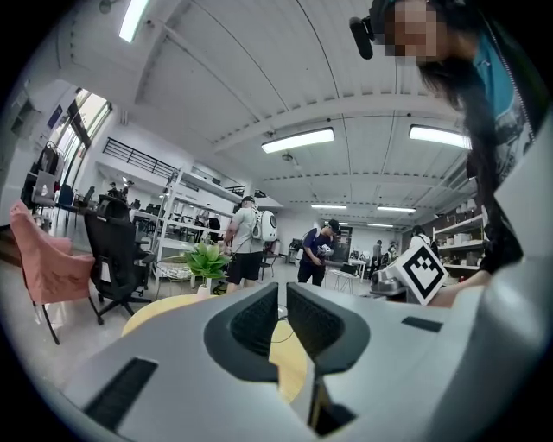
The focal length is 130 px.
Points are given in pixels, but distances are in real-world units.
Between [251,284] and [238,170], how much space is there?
2852mm

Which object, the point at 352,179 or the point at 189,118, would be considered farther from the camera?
the point at 352,179

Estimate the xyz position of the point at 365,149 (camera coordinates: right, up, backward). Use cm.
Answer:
(159.5, 128.2, -195.2)

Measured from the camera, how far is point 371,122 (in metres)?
1.38

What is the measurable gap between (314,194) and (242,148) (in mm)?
2837

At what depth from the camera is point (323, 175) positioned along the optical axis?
3.19 m

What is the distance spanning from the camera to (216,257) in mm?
412

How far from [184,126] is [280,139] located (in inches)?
81.21

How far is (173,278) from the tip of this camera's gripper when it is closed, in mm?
1606

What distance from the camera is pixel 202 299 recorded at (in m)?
0.40

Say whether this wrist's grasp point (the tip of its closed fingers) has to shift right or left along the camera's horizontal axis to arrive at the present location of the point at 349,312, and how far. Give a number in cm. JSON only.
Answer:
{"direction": "right", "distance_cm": 3.3}

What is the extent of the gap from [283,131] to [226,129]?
1.10 m

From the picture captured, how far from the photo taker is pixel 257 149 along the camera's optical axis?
8.703 ft

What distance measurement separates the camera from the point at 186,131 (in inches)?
83.27

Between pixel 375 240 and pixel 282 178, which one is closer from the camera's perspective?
pixel 282 178

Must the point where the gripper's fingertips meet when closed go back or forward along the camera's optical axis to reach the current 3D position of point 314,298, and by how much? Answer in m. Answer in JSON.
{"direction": "back", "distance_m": 0.034}

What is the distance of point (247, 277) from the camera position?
5.546ft

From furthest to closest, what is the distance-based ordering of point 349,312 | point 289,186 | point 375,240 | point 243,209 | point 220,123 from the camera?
point 375,240
point 289,186
point 220,123
point 243,209
point 349,312

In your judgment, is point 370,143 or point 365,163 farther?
point 365,163

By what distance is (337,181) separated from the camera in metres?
3.08

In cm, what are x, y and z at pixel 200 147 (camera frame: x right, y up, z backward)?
(-191.2, 177.3, -265.4)

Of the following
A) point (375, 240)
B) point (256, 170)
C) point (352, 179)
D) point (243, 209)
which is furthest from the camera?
point (375, 240)

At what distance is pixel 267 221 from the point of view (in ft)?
5.33

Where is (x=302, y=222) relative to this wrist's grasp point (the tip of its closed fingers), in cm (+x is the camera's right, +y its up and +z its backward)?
(100.1, -5.5, -523.9)

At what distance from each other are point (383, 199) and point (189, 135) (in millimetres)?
5780

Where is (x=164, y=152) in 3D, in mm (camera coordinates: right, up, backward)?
(-5908, 3505, -5022)

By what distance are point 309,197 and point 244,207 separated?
3.41 metres
